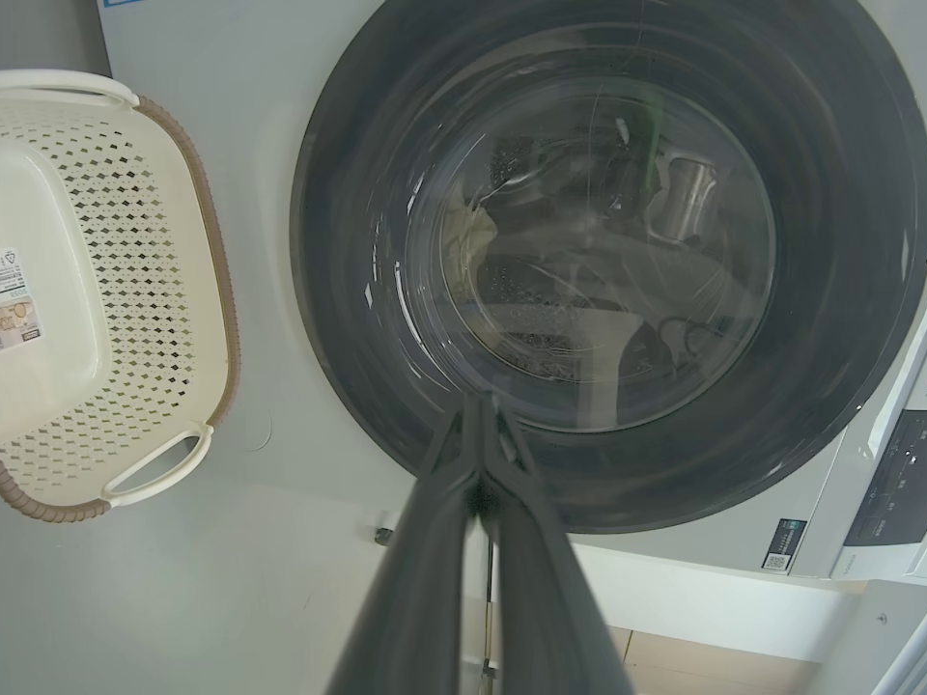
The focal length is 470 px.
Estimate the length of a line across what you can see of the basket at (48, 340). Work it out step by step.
Real span: about 28.9 cm
Edges: (48, 70), (48, 520)
Apparent span = 520 - 70 = 450 px
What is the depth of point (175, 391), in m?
0.46
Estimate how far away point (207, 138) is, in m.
0.44
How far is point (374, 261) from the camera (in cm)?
42.6
